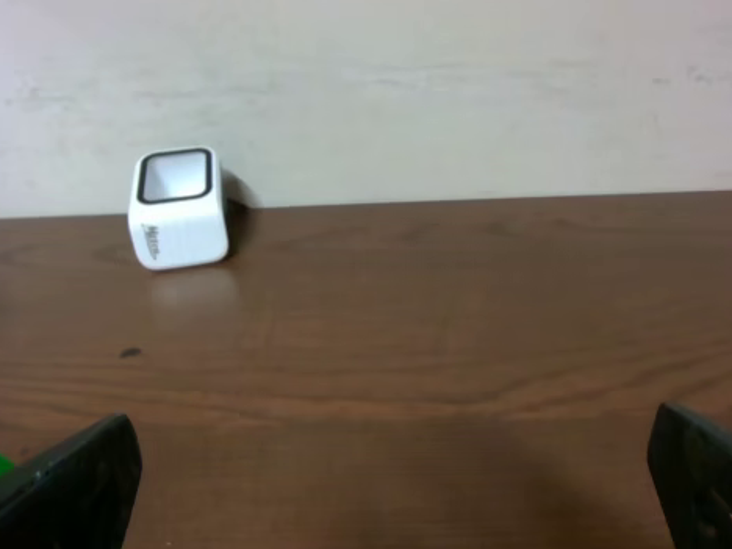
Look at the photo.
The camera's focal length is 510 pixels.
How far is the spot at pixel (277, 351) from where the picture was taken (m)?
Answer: Somewhere near 0.386 m.
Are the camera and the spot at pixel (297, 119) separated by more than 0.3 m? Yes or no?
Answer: yes
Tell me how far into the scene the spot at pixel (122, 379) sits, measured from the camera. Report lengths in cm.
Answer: Looks like 37.3 cm.
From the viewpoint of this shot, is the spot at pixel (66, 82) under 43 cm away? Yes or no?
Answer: no
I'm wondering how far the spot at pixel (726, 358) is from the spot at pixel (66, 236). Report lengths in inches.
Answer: Estimated: 25.7 in.
